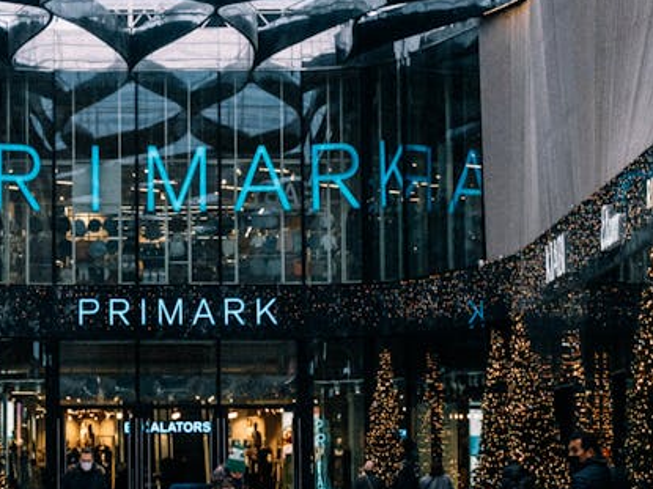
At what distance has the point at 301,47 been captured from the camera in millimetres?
38594

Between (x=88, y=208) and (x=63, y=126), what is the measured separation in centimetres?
176

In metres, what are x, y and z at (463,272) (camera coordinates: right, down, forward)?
(2.48, 0.52, 35.49)

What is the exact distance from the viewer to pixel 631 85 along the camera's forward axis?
23.2 metres

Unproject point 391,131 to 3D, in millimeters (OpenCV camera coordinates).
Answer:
(1275, -2272, 38761)

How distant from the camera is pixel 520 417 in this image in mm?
25108

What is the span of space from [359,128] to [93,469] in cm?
1843

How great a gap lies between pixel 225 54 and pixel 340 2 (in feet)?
19.5

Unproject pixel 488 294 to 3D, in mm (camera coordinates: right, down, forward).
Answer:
(2796, 879, 33755)

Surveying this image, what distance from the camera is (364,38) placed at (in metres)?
35.5

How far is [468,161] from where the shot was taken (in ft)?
122

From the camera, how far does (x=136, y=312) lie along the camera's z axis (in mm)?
38295

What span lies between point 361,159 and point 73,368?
7.27 meters

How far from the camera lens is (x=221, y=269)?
39237 millimetres

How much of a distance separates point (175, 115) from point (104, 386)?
5.77 m

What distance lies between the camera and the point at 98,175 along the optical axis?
38999 mm

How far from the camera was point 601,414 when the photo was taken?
23053 mm

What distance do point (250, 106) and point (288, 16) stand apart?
15.8 feet
